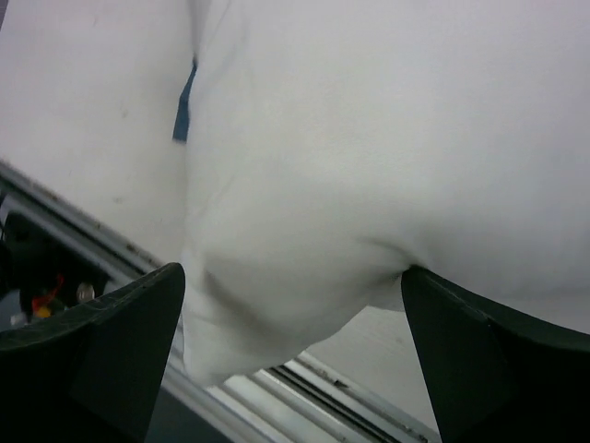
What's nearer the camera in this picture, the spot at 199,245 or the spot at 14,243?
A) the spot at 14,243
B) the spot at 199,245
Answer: B) the spot at 199,245
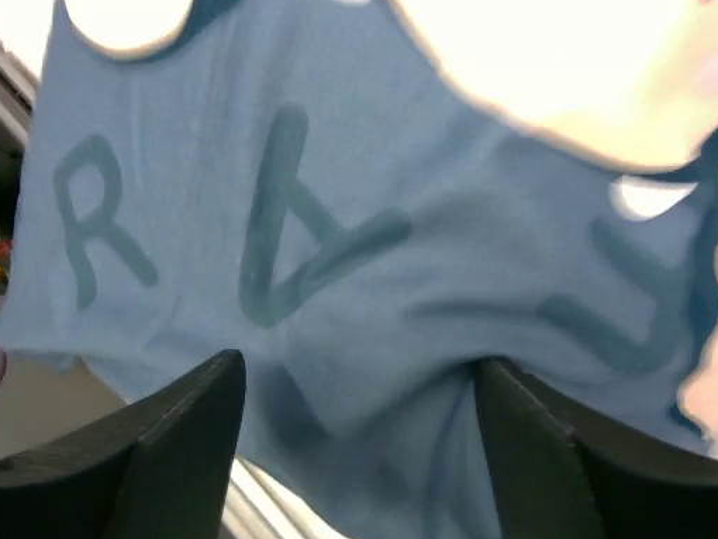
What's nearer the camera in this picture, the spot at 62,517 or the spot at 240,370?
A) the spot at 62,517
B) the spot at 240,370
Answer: A) the spot at 62,517
